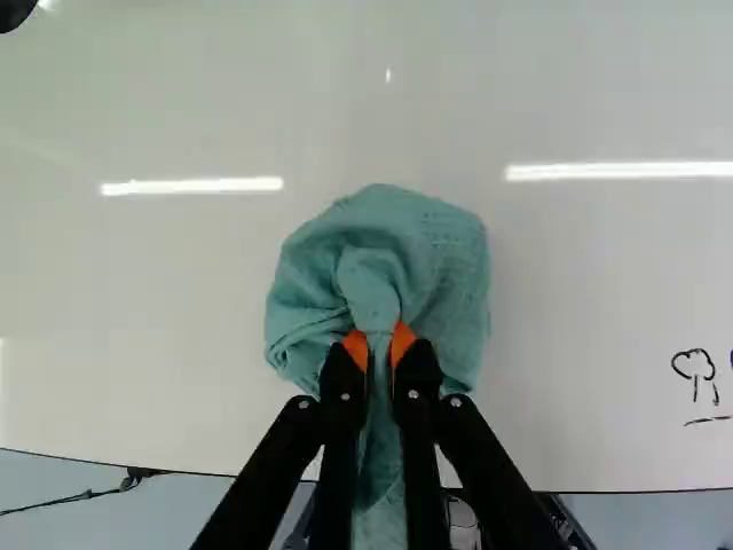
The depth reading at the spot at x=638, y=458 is 19 cm.
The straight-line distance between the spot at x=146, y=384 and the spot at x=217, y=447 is 9 cm.
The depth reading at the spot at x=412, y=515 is 8 cm.
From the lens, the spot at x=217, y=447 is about 23 cm away.
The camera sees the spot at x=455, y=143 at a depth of 22 cm.
